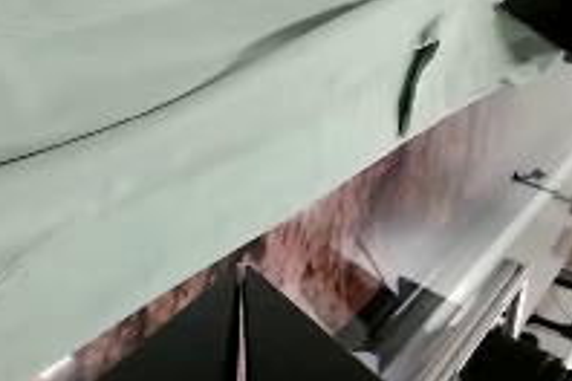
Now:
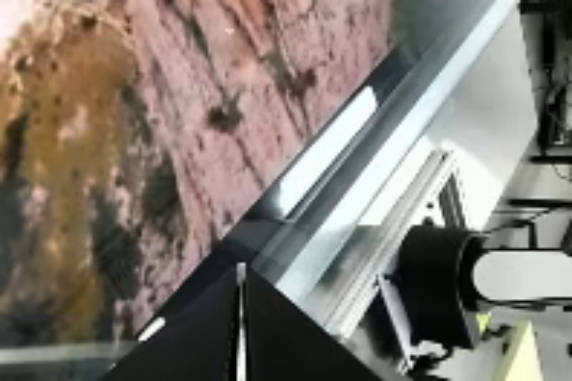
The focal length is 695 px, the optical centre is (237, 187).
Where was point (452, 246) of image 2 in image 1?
[529, 363]
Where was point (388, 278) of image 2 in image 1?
[459, 375]
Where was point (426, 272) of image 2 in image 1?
[496, 380]
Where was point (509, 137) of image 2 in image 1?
[556, 258]
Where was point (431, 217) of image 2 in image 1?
[501, 324]
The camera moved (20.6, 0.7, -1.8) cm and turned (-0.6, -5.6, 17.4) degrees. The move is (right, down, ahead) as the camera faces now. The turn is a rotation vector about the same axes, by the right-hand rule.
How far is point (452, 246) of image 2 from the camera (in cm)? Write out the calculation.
Match in image 1: (529, 363)
Lens distortion: small
Without the rotation = (529, 363) rotated by (0.6, 5.6, -17.4) degrees = (652, 254)
Disparity in x = 652 − 452 = 200 px
Pixels from centre = 652 − 237 = 415 px
Depth = (focal length × move right − pixels from centre × move ahead) ÷ disparity = (695 × 20.6 − 415 × (-1.8)) ÷ 200 = (14317 − (-747)) ÷ 200 = 15064 ÷ 200 = 75.3 cm
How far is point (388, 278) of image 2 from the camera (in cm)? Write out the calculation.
Match in image 1: (459, 375)
Lens distortion: small
Without the rotation = (459, 375) rotated by (0.6, 5.6, -17.4) degrees = (583, 287)
Disparity in x = 583 − 388 = 195 px
Pixels from centre = 583 − 237 = 346 px
Depth = (focal length × move right − pixels from centre × move ahead) ÷ disparity = (695 × 20.6 − 346 × (-1.8)) ÷ 195 = (14317 − (-622.8)) ÷ 195 = 14939.8 ÷ 195 = 76.6 cm
